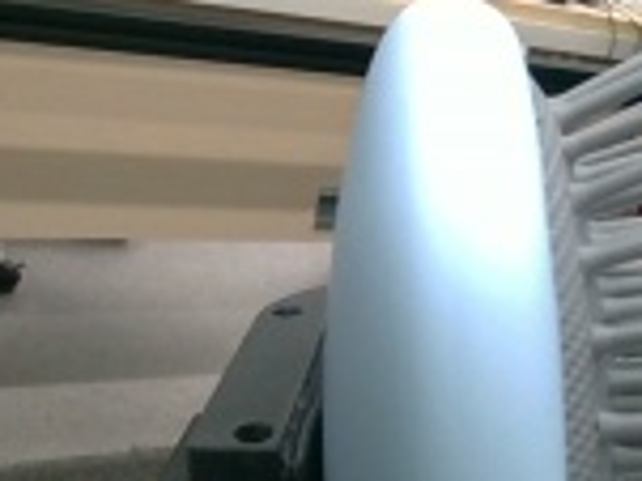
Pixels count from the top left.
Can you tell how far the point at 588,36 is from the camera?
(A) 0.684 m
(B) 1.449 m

(B) 1.449 m

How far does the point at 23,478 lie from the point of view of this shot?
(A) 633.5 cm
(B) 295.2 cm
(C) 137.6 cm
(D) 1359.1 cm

(C) 137.6 cm

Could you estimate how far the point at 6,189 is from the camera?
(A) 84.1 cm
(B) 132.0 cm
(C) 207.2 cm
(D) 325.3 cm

(B) 132.0 cm

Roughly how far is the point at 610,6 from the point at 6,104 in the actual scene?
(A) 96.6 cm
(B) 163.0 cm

(A) 96.6 cm

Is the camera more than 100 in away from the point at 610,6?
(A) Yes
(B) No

(B) No

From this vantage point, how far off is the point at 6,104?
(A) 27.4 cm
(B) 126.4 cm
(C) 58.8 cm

(B) 126.4 cm

